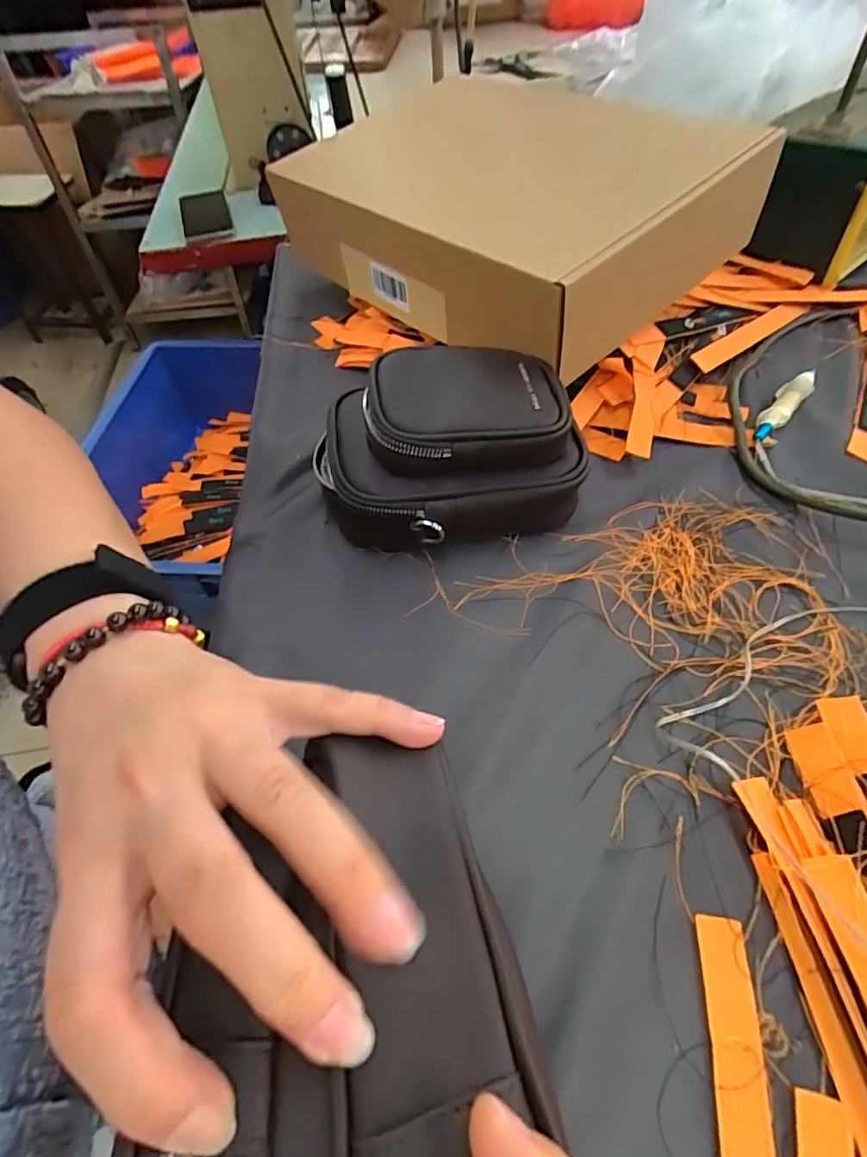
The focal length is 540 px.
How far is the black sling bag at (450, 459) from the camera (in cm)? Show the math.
Edges: (312, 454), (587, 454)
True span: about 19.3 cm
Span in pixels = 587 - 312 = 275 px
Depth = focal length * true span / span in pixels = 540 * 19.3 / 275 = 37.9 cm
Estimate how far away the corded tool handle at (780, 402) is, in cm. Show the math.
Edges: (812, 370), (755, 441)
True span: about 7.8 cm
Span in pixels = sqrt((812 - 755)^2 + (441 - 370)^2) = 91 px
Depth = focal length * true span / span in pixels = 540 * 7.8 / 91 = 46.3 cm
